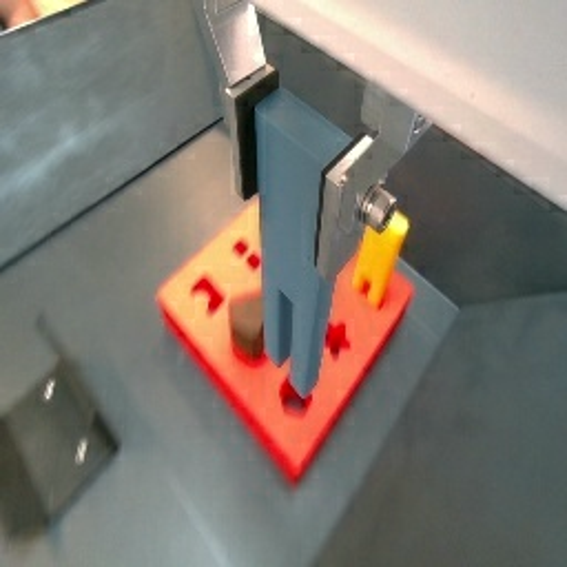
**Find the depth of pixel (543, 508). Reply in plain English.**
Seen from the camera, pixel (543, 508) lies at a depth of 0.254 m.

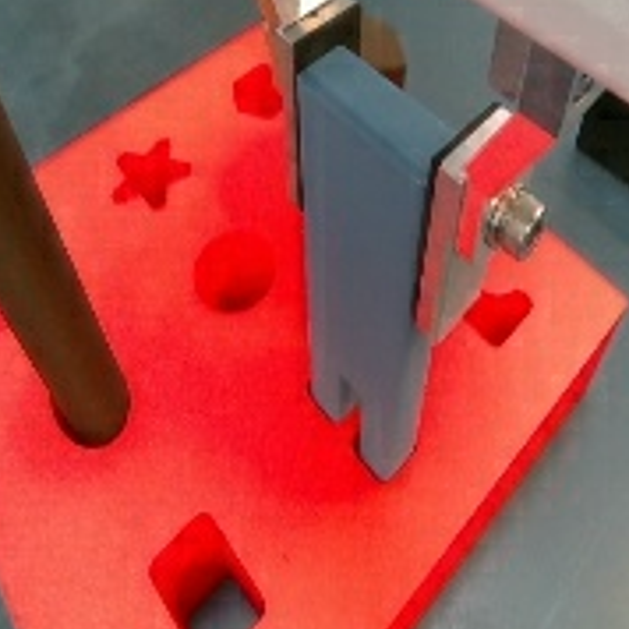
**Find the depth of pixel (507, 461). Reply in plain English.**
Seen from the camera, pixel (507, 461) lies at a depth of 0.194 m.

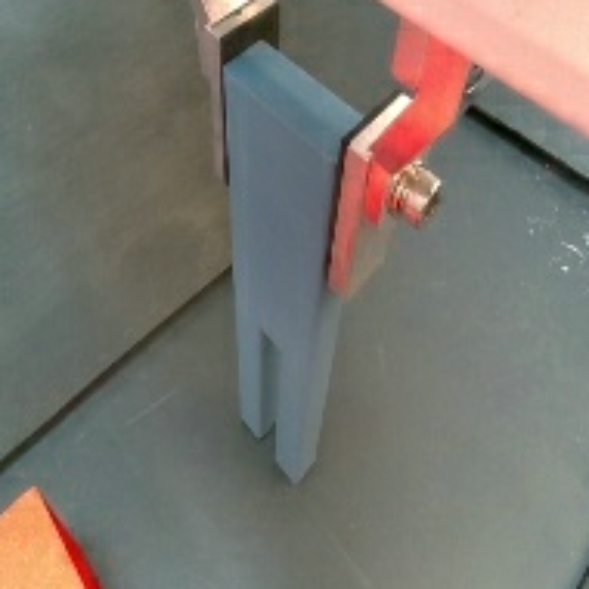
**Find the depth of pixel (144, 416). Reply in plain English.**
Seen from the camera, pixel (144, 416) lies at a depth of 0.249 m.

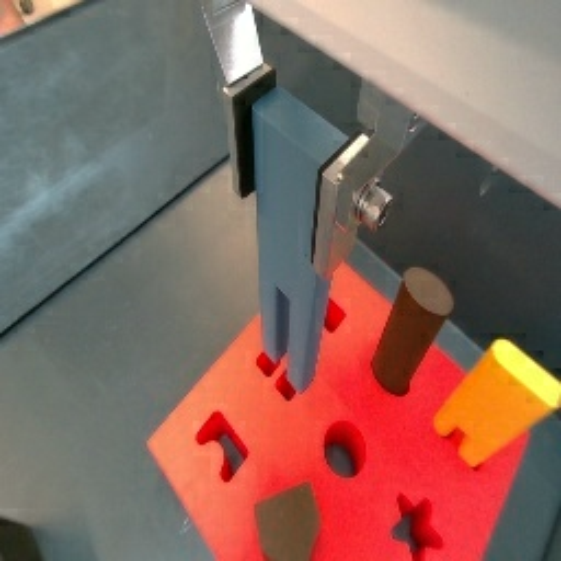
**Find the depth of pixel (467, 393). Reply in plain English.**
Seen from the camera, pixel (467, 393) lies at a depth of 0.242 m.

